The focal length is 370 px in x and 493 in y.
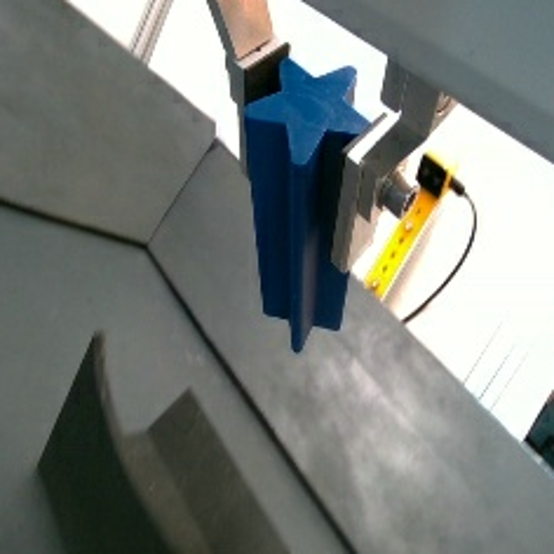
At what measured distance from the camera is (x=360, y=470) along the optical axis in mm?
374

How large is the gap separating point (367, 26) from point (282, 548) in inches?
9.33

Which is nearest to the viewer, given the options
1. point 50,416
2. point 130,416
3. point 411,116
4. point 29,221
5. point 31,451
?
point 411,116

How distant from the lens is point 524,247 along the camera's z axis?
49.8 centimetres

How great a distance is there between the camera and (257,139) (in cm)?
12.2

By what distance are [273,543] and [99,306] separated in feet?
0.790

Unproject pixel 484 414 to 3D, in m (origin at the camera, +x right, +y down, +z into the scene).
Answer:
(0.235, 0.116, 0.411)

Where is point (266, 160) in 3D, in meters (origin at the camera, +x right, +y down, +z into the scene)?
(-0.004, -0.030, 0.124)

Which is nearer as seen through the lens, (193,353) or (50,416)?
(50,416)

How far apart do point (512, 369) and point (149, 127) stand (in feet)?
1.822

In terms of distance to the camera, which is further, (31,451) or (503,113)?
(31,451)

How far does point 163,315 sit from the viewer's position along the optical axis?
1.427 ft

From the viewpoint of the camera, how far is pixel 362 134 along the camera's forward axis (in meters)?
0.107

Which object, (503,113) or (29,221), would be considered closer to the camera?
(503,113)

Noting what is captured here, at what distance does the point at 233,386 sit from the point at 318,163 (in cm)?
33.7

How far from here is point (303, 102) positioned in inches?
4.93

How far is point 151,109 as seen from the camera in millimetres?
544

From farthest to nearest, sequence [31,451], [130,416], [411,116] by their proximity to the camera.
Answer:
[130,416]
[31,451]
[411,116]

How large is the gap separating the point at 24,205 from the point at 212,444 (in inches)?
11.48

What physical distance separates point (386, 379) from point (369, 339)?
1.72 inches

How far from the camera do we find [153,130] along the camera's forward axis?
1.793 ft

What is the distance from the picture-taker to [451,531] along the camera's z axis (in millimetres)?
348

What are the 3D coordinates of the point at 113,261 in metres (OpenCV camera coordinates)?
(-0.198, -0.014, 0.447)
